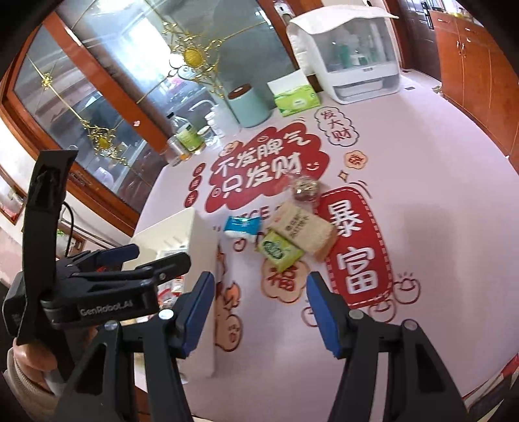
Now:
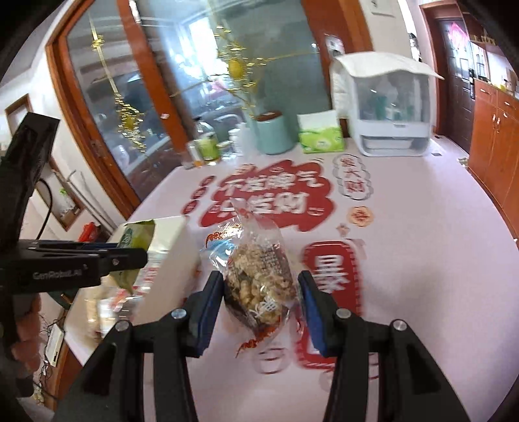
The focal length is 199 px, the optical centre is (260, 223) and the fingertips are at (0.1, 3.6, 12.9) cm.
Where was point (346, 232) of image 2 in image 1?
[347, 177]
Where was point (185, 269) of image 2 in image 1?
[209, 257]
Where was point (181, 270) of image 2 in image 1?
[206, 259]
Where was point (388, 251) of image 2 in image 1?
[390, 185]
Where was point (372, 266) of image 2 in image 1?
[380, 202]
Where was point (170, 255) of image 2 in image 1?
[191, 248]
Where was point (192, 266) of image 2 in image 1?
[215, 251]
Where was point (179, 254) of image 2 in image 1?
[198, 245]
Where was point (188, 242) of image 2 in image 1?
[205, 230]
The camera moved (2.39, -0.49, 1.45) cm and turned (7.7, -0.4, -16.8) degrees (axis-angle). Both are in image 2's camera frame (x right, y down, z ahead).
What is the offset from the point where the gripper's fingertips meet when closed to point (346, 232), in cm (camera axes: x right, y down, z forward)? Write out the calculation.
Same point in image 1: (347, 177)
Lens distortion: small
Corrected for the turn = (347, 177) rotated by (-7.7, 0.4, 16.8) degrees = (353, 231)
Shift in x = 353 − 346 = 7 px, too small to triangulate
Depth by eye ≈ 33.0 cm
Right of the camera ≈ 15.3 cm
Down from the camera ≈ 1.5 cm
Offset = (right, down, depth) − fingertips = (15.3, 1.5, 33.0) − (0.1, 3.6, 12.9) = (15.2, -2.1, 20.1) cm
Is that point where the fingertips would close? no
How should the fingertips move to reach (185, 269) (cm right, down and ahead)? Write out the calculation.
Same point in image 1: (209, 257)
Lens distortion: too large to triangulate
Depth by eye ≈ 33.5 cm
Right of the camera ≈ -13.5 cm
Down from the camera ≈ 8.3 cm
Offset = (right, down, depth) − fingertips = (-13.5, 8.3, 33.5) − (0.1, 3.6, 12.9) = (-13.6, 4.7, 20.6) cm
Is that point where the fingertips would close? no
